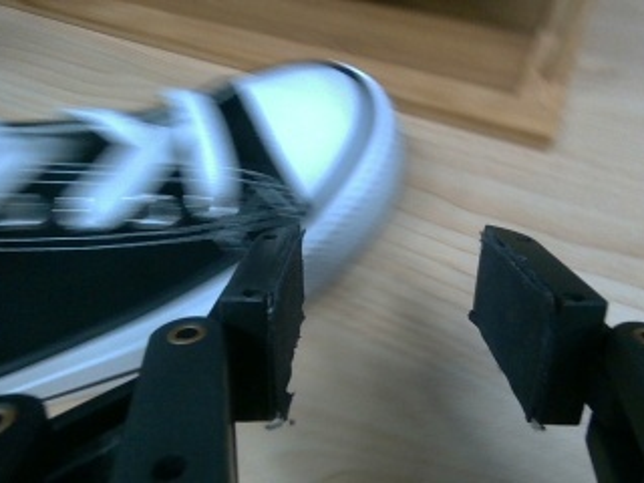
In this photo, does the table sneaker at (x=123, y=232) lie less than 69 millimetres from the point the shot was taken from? No
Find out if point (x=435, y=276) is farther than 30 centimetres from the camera No
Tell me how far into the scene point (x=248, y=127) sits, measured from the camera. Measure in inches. 5.5 inches
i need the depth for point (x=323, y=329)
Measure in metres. 0.152 metres
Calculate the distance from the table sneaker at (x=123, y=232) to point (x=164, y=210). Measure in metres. 0.013 metres
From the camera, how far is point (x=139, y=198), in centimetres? 13.0 centimetres
